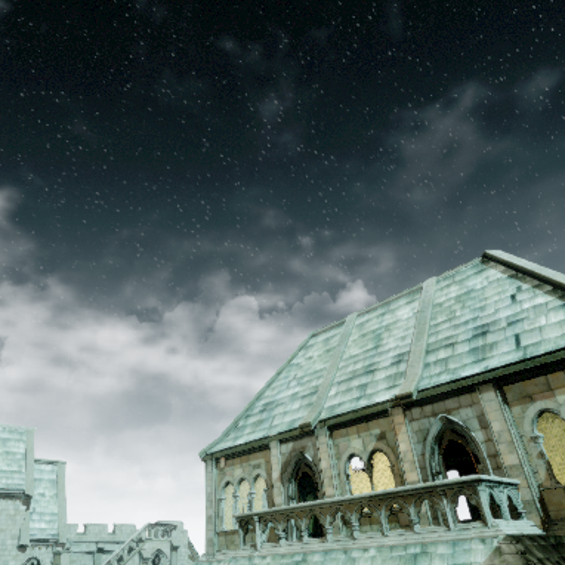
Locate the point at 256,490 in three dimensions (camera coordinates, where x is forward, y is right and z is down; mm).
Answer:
(21112, -1241, 8693)

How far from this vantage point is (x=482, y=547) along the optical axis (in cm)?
1197

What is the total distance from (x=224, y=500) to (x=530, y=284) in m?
15.5

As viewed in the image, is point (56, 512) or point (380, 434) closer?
point (380, 434)

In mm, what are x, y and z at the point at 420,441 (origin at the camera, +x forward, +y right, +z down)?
(16403, 4332, 5019)

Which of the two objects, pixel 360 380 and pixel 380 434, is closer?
pixel 380 434

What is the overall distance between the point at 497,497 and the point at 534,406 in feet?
9.54

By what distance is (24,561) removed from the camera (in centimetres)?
3697

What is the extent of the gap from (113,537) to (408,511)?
45.3 m

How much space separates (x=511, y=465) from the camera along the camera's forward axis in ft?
47.2

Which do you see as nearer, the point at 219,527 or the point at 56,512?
the point at 219,527

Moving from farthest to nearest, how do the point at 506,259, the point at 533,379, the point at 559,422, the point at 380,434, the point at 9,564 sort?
1. the point at 9,564
2. the point at 559,422
3. the point at 506,259
4. the point at 380,434
5. the point at 533,379

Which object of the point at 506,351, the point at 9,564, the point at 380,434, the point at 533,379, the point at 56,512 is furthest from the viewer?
the point at 56,512

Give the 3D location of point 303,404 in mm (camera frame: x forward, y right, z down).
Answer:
(21499, 797, 5209)

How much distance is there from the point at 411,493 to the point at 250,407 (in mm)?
12016

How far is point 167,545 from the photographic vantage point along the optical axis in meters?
46.6

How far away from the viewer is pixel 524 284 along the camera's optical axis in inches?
700

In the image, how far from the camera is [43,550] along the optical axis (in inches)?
1507

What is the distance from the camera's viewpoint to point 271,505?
2007 cm

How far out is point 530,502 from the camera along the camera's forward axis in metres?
13.9

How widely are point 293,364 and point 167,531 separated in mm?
31425

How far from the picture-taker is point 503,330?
1660cm

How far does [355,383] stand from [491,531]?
808cm
